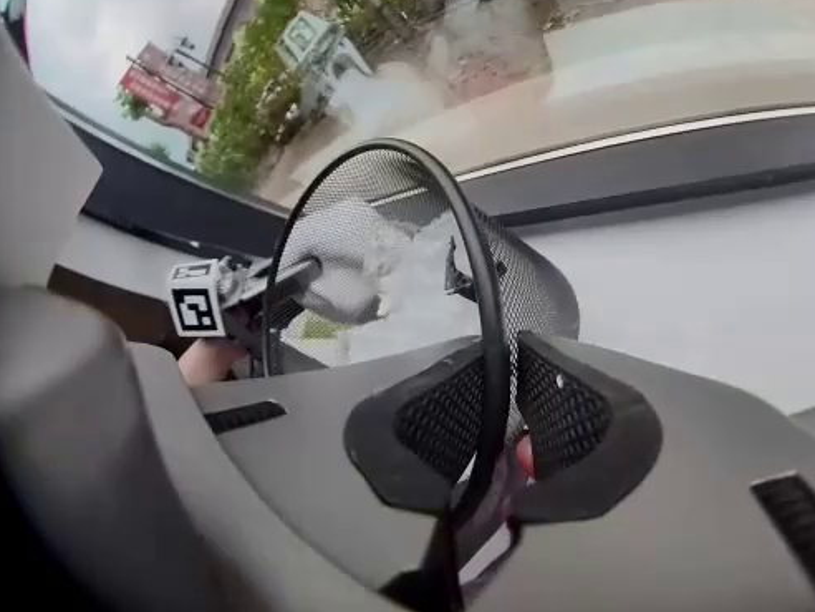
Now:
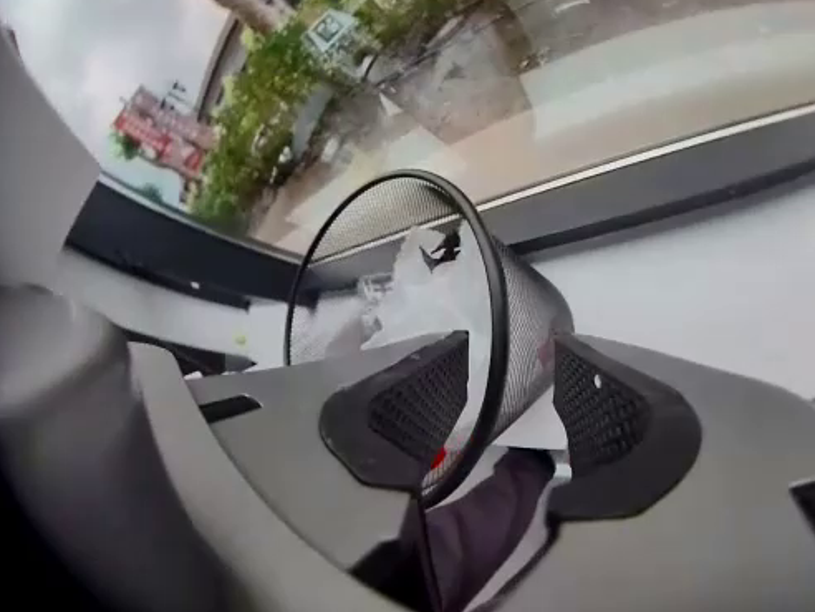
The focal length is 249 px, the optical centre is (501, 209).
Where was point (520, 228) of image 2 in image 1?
[530, 195]
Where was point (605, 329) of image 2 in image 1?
[612, 311]
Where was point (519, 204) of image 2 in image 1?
[532, 169]
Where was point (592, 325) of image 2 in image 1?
[596, 307]
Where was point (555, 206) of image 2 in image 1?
[570, 175]
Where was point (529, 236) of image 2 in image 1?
[538, 204]
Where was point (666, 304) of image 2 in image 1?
[679, 291]
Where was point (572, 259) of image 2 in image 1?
[580, 233]
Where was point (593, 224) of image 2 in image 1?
[610, 198]
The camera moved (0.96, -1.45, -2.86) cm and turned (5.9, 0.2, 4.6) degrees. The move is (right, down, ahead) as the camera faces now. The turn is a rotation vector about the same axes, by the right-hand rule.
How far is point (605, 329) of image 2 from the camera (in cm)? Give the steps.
Same point in image 1: (612, 311)
Lens distortion: too large to triangulate
Depth by eye ≈ 29.0 cm
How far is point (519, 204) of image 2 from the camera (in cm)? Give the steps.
Same point in image 1: (532, 169)
Lens distortion: small
With the camera's turn undone = (532, 169) rotated by (-5.9, -0.2, -4.6) degrees = (529, 193)
Parallax in y = 193 − 204 = -11 px
Pixels from centre = 193 − 209 = -16 px
Depth = (focal length × move down − pixels from centre × move ahead) / parallax = (249 × (-1.45) − (-16) × (-2.86)) / (-11) = (-361.05 − 45.76) / (-11) = -406.81 / (-11) = 37.0 cm
